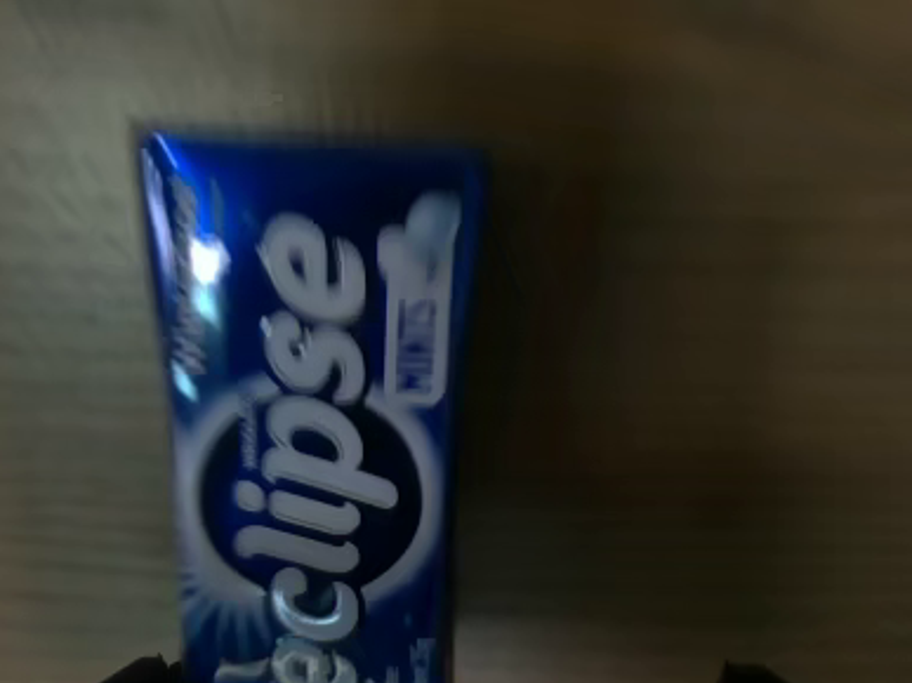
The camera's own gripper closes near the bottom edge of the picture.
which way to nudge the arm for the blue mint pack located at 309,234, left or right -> Left
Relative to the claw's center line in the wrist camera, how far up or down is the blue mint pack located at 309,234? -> 54 millimetres up
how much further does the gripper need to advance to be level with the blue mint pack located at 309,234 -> 7 millimetres
